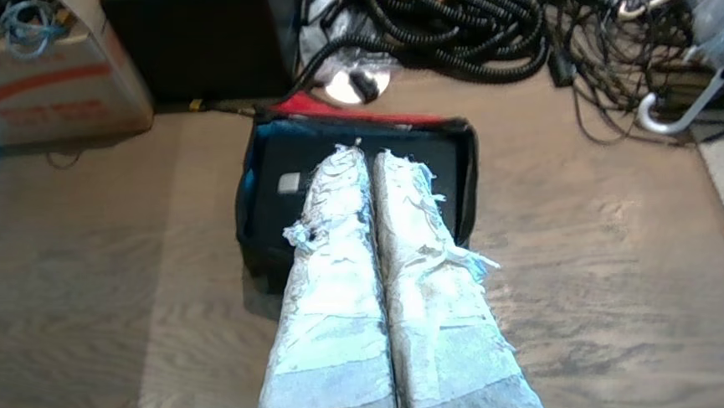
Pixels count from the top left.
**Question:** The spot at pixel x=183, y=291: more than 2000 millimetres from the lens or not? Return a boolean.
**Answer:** False

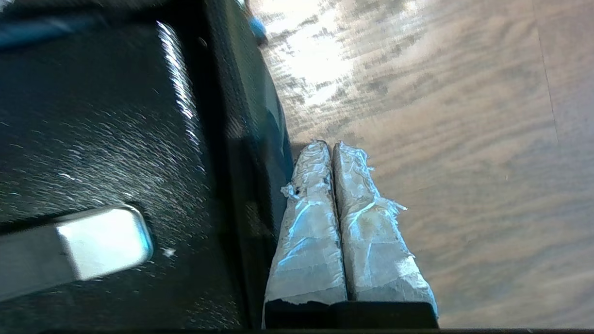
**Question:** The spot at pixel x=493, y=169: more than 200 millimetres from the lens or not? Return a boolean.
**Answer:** True

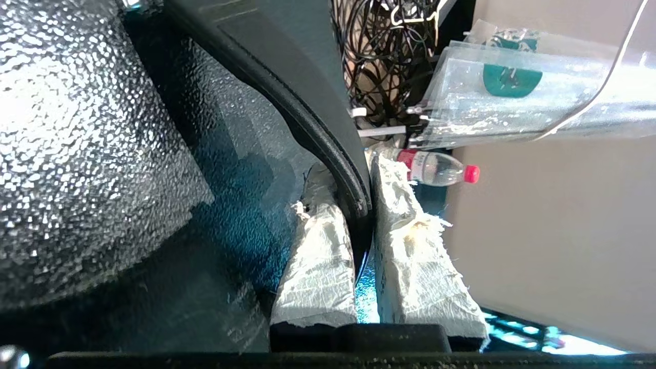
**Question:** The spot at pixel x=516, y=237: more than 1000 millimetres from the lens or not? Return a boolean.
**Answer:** False

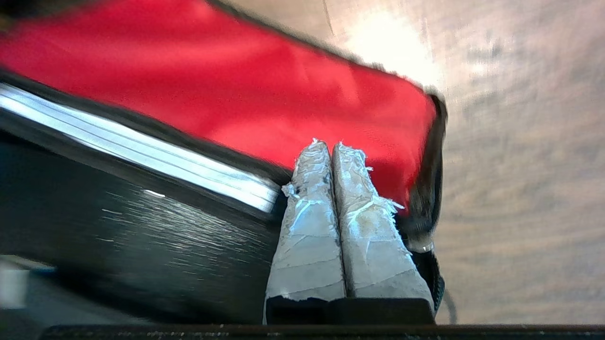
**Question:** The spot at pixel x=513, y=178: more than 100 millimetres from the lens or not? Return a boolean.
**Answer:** True

